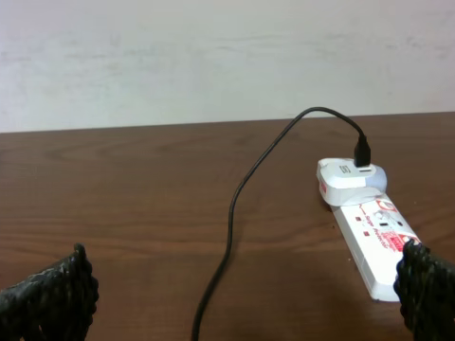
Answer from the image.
1. How much space is there between your fingertips and the white adapter block @ <377, 231>?
(A) 146.5 centimeters
(B) 24.4 centimeters
(C) 44.3 centimeters
(D) 80.6 centimeters
(B) 24.4 centimeters
